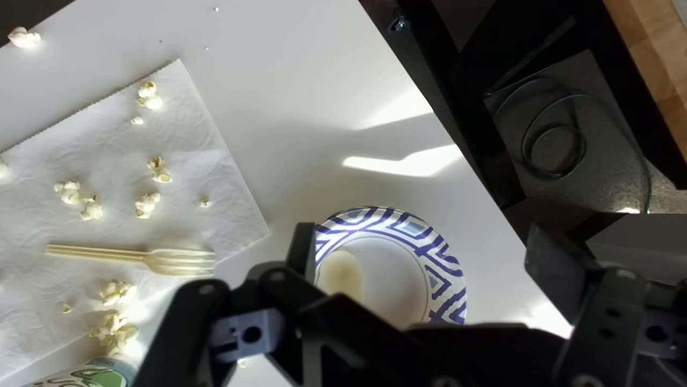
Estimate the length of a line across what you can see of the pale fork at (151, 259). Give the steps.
Physical size ≈ 14.9 cm
Opposite edges: (49, 255), (215, 263)
Size in the image = sqrt((215 - 49)^2 + (263 - 255)^2) = 166 px
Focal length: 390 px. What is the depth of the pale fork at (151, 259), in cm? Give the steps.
Distance = focal length * physical size / size in the image = 390 * 14.9 / 166 = 35.0 cm
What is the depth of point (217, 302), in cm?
10.2
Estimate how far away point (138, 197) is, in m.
0.35
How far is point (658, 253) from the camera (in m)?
0.74
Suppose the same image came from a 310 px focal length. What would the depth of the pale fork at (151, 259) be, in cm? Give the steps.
Distance = focal length * physical size / size in the image = 310 * 14.9 / 166 = 27.8 cm
